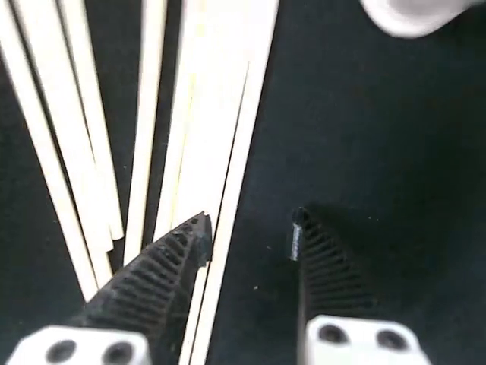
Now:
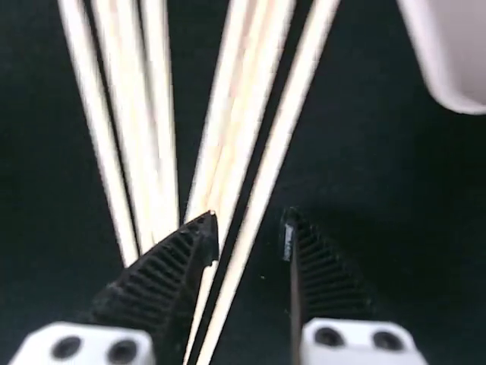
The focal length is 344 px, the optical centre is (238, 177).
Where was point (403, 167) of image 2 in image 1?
[358, 106]
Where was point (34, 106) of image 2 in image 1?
out of view
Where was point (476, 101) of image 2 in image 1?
[421, 23]
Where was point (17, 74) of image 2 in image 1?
out of view
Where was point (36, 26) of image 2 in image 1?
out of view
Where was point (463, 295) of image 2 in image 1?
[450, 249]
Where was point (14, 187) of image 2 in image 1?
out of view
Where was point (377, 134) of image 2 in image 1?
[323, 71]
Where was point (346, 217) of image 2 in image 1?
[306, 170]
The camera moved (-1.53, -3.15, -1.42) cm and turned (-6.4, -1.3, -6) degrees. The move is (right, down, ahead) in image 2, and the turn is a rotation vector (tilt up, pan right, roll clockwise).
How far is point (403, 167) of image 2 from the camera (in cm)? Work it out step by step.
In image 1: (358, 106)
Lens distortion: small
With the camera's turn undone = (358, 106) rotated by (6.4, 1.3, 6) degrees = (379, 78)
Parallax in y = 78 - 167 = -89 px
Pixels from centre = 78 - 177 = -99 px
Depth = (focal length × move down - pixels from centre × move ahead) / parallax = (344 × (-3.15) - (-99) × (-1.42)) / (-89) = (-1083.6 - 140.58) / (-89) = -1224.18 / (-89) = 13.8 cm
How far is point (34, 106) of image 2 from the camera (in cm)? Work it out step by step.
In image 1: out of view, so can't triangulate
Estimated depth ≈ 12.9 cm
